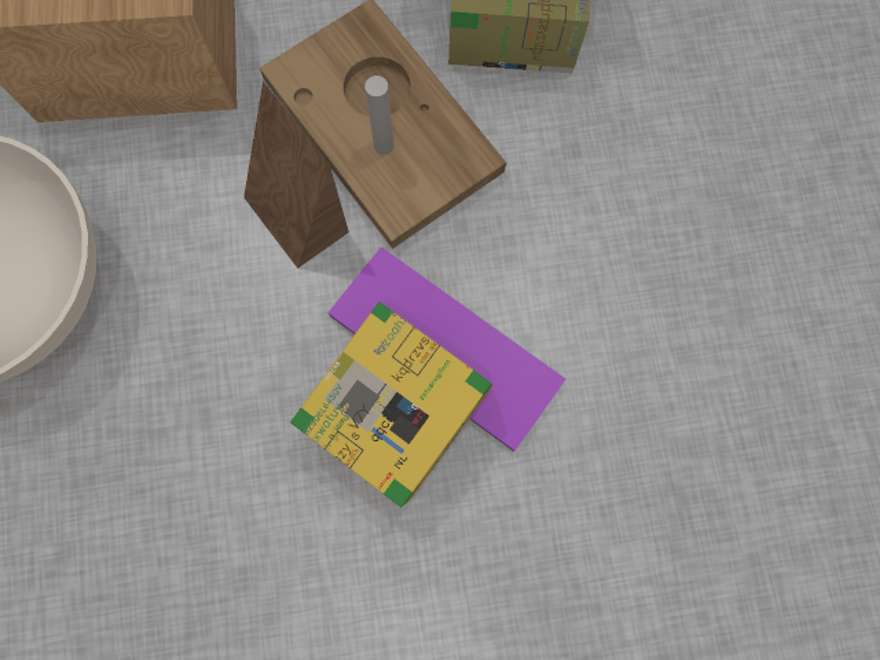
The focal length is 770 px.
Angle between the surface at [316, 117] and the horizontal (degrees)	0
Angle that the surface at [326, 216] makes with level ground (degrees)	90
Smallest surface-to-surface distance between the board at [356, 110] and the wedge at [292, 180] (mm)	15
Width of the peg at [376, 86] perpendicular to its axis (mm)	12
